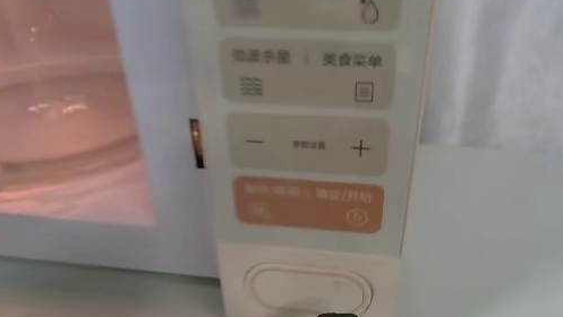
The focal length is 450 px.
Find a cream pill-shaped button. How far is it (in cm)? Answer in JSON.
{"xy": [287, 288], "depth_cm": 20.1}
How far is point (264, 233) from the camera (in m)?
0.186
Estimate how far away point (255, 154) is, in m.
0.167
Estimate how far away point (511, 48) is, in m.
0.418
